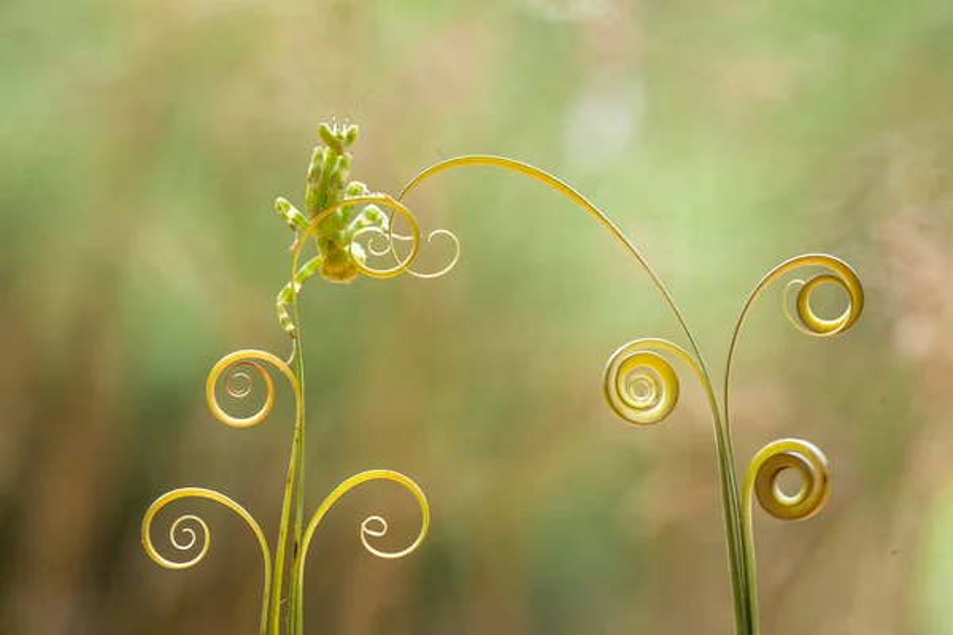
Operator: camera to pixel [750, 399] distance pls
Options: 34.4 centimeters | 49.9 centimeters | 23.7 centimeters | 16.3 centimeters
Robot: 23.7 centimeters
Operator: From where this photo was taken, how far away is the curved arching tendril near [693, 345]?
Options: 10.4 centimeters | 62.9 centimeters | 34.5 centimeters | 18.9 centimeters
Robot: 18.9 centimeters
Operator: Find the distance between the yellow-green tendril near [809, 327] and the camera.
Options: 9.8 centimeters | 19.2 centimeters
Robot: 19.2 centimeters
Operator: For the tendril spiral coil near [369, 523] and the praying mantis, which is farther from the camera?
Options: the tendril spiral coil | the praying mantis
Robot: the tendril spiral coil
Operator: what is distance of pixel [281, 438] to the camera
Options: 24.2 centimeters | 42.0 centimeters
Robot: 24.2 centimeters
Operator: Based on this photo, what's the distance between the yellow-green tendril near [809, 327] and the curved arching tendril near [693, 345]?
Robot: 1.7 centimeters.
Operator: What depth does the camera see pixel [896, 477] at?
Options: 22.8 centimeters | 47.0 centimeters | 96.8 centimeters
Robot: 22.8 centimeters
